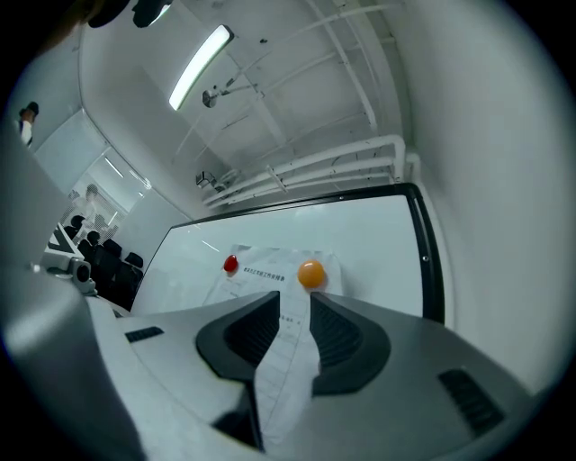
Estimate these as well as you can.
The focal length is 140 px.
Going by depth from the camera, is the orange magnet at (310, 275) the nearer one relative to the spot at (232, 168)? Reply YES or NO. YES
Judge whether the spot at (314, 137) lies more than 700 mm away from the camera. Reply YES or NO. YES
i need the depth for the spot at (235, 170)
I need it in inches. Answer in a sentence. The depth of the spot at (235, 170) is 89.6 in.
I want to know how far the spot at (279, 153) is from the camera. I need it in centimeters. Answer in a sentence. The camera is separated from the spot at (279, 153) by 209.7 cm.
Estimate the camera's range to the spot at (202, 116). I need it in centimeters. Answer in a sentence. The camera sees the spot at (202, 116) at a depth of 182.1 cm.
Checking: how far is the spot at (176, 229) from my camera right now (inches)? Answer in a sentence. Seen from the camera, the spot at (176, 229) lies at a depth of 25.0 in.
